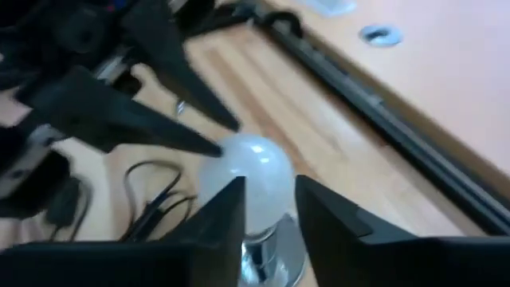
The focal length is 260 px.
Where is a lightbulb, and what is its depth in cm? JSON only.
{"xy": [253, 159], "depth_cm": 13.1}
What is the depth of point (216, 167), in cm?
13.3
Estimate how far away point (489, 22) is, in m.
0.50
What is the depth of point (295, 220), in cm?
26.6
